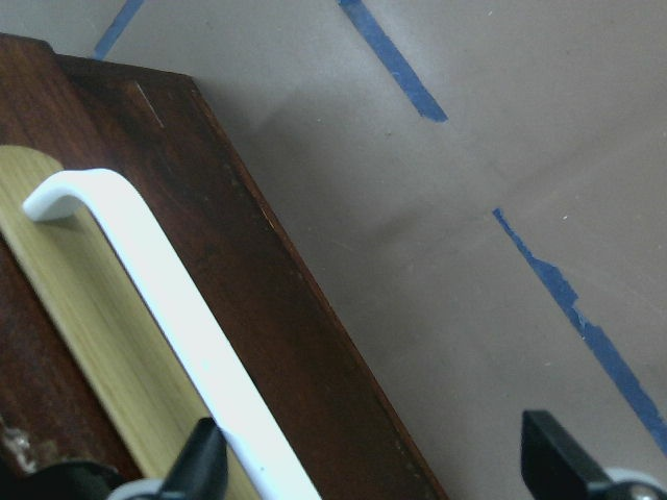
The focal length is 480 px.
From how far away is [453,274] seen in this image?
0.862 feet

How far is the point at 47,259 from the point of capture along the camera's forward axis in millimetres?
142

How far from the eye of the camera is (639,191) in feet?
0.72

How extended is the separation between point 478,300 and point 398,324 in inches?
1.92

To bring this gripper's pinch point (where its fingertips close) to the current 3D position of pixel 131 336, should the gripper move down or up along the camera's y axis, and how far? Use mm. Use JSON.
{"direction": "up", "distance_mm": 30}

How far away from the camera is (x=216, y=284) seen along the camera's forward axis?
22.2 centimetres

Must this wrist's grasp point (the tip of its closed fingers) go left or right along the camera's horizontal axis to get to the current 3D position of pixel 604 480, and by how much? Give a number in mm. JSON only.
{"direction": "right", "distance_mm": 49}

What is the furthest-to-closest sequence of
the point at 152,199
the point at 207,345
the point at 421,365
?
the point at 421,365
the point at 152,199
the point at 207,345

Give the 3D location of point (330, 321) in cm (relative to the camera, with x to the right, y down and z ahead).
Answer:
(-0.3, 4.2, 28.9)

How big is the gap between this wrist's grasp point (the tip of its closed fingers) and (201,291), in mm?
95

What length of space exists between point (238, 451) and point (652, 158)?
210mm

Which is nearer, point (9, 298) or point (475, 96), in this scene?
point (9, 298)

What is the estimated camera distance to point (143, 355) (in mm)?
153

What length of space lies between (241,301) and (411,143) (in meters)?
0.12

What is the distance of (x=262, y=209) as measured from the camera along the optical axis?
11.49 inches

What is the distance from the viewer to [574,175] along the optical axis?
229 mm

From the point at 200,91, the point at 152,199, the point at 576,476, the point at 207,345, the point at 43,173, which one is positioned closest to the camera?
the point at 576,476

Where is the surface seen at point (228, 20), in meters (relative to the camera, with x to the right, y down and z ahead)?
(-0.063, -0.135, 0.284)

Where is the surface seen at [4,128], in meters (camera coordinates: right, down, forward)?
(-0.107, -0.039, 0.156)

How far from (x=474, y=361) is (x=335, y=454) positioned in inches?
3.73

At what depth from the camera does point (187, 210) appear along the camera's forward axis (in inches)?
9.13

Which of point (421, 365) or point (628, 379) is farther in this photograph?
point (421, 365)

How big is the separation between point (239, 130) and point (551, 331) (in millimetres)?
211

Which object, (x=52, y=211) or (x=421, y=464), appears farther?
(x=421, y=464)

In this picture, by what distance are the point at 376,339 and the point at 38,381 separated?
0.633 feet

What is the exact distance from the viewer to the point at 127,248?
13.2 centimetres

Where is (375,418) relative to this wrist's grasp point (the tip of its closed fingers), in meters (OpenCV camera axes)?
(0.011, 0.037, 0.113)
